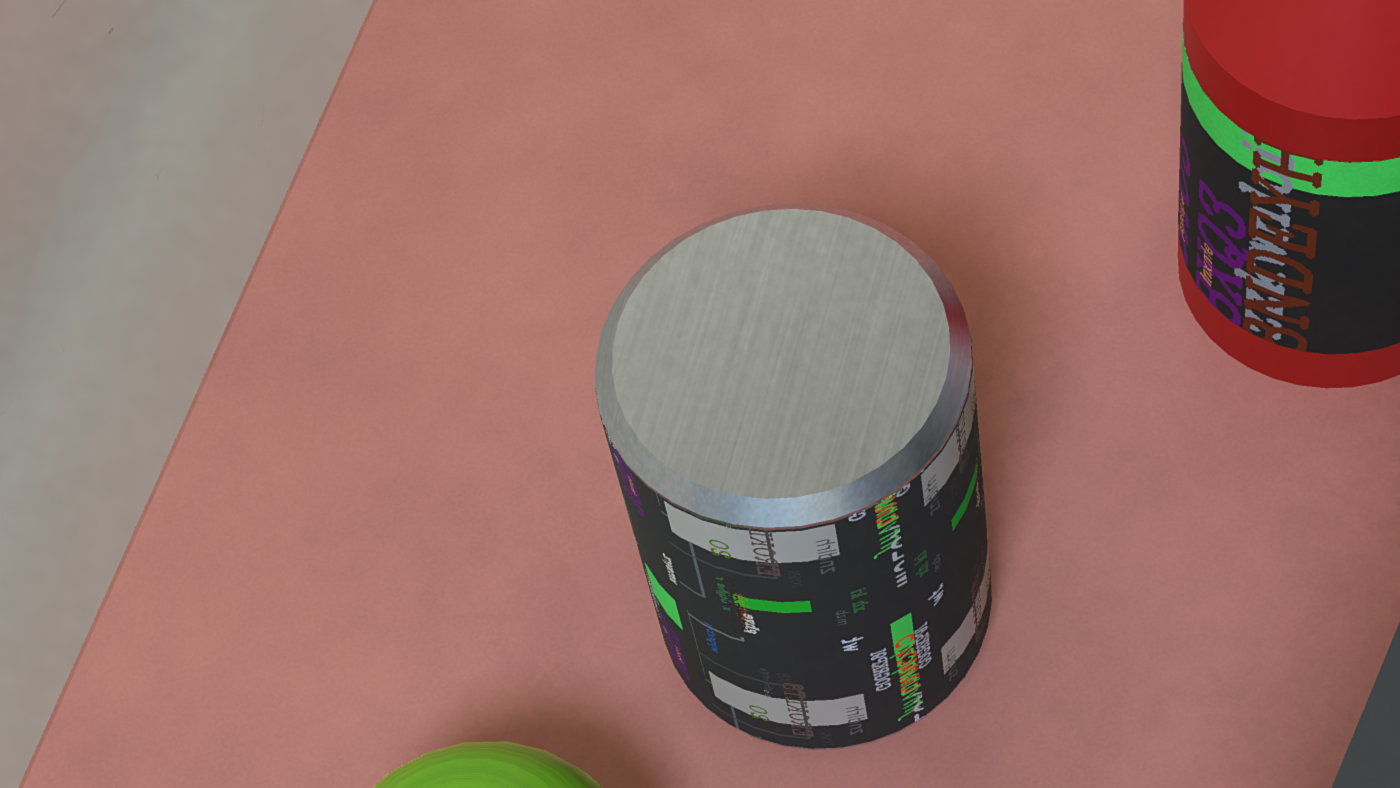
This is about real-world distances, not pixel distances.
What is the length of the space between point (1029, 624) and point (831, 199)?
0.12 meters

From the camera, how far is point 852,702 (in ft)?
2.17

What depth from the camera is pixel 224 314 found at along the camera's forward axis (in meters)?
0.88

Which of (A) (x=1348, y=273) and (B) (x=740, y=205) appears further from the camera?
(B) (x=740, y=205)

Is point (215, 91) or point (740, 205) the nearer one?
point (740, 205)

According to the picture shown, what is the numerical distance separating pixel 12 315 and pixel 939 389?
268 millimetres

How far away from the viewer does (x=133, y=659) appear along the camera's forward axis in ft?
2.35

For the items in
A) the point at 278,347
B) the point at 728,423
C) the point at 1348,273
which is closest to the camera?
the point at 728,423

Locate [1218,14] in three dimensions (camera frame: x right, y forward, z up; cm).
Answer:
(10.5, 63.8, 7.7)

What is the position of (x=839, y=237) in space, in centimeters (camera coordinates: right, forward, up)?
(2.8, 62.1, 3.1)

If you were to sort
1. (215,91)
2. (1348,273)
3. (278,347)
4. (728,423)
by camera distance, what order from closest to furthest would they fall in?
1. (728,423)
2. (1348,273)
3. (278,347)
4. (215,91)

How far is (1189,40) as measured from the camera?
0.65 meters

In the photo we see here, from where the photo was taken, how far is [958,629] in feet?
2.18

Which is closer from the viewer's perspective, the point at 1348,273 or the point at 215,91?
the point at 1348,273

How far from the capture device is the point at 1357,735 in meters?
0.49

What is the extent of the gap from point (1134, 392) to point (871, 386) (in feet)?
0.45

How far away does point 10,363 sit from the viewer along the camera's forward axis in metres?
0.77

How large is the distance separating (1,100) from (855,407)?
0.25 m

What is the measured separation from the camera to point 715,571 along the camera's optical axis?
2.024ft

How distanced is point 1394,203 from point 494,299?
220 mm

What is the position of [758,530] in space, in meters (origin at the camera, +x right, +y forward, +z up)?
(0.011, 0.596, -0.026)

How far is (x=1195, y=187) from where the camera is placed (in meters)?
0.69

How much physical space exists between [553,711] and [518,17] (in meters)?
0.20
